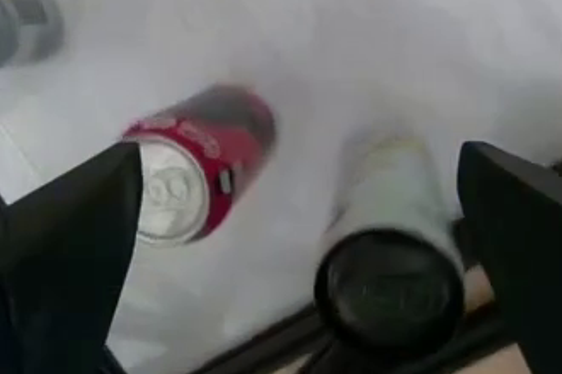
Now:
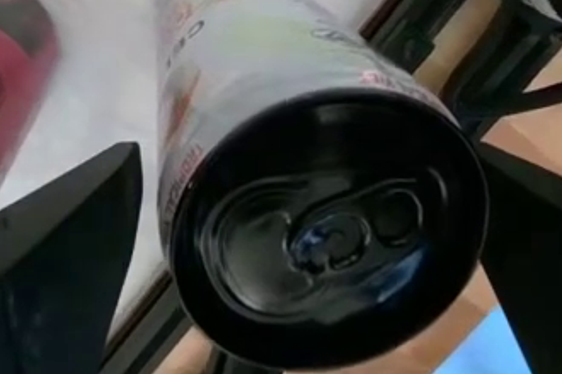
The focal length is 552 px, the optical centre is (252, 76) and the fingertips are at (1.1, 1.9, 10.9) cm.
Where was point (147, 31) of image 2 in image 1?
[331, 159]
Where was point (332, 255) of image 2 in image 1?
[385, 308]
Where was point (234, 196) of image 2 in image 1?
[349, 264]
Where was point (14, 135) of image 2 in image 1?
[243, 193]
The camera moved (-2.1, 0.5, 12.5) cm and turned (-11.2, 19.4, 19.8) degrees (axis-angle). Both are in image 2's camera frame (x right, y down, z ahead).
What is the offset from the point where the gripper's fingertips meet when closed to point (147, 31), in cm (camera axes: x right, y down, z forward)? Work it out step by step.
In image 1: (331, 159)
Lens distortion: small, but there's too little parallax to triangulate reliably
Depth ~ 23.2 cm
Right of the camera = (x - centre x) * depth / focal length = (147 - 252) * 23.2 / 552 = -4.4 cm
Down from the camera = (y - centre y) * depth / focal length = (31 - 76) * 23.2 / 552 = -1.9 cm
Offset = (right, down, depth) - fingertips = (-4.4, -1.9, 23.2) - (1.1, 1.9, 10.9) = (-5.5, -3.8, 12.3) cm
If I closed now, would that point be between the fingertips? no
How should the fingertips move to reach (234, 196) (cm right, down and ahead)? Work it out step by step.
In image 1: (349, 264)
Lens distortion: too large to triangulate
Depth ~ 9.2 cm
Right of the camera = (x - centre x) * depth / focal length = (234 - 252) * 9.2 / 552 = -0.3 cm
Down from the camera = (y - centre y) * depth / focal length = (196 - 76) * 9.2 / 552 = 2.0 cm
Offset = (right, down, depth) - fingertips = (-0.3, 2.0, 9.2) - (1.1, 1.9, 10.9) = (-1.4, 0.1, -1.7) cm
If I closed now, would that point be between the fingertips? yes
